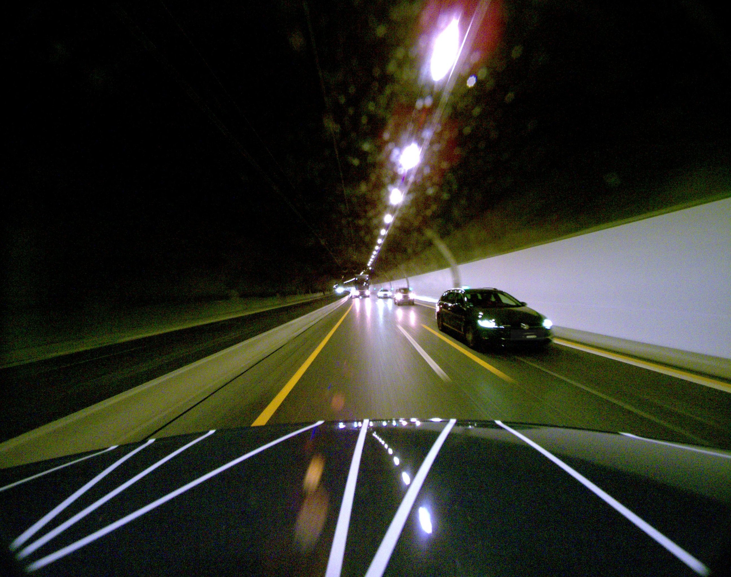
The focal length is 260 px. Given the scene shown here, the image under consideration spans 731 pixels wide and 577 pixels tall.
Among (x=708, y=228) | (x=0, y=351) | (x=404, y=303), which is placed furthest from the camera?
(x=404, y=303)

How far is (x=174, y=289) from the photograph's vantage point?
521 inches

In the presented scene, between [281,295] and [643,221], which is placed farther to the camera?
[281,295]

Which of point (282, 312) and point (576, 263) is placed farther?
point (282, 312)

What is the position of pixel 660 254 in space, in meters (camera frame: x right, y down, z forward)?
(6.80, -0.85, 5.96)

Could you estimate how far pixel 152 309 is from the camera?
38.6 feet

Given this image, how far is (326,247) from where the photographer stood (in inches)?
1387

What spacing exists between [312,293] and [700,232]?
154ft

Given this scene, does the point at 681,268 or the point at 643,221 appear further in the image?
the point at 643,221

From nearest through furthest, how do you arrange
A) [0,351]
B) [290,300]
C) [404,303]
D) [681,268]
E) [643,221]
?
[681,268]
[643,221]
[0,351]
[404,303]
[290,300]

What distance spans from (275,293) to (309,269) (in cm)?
1400

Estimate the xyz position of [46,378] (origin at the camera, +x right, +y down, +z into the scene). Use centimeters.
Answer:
(-671, 183, 536)

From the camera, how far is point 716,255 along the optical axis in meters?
5.02

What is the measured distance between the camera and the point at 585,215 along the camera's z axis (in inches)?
294

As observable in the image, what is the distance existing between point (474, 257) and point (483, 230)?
3049 mm

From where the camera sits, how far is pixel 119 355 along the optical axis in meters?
7.20

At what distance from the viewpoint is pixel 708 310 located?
5.17 m

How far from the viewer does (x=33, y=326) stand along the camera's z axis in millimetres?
7526

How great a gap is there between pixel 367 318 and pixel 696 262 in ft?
36.7

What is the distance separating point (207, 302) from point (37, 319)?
27.1ft

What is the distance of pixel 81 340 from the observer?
28.2 feet

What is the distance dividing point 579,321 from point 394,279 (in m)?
45.9

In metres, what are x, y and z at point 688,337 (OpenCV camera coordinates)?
(6.80, 0.97, 5.43)
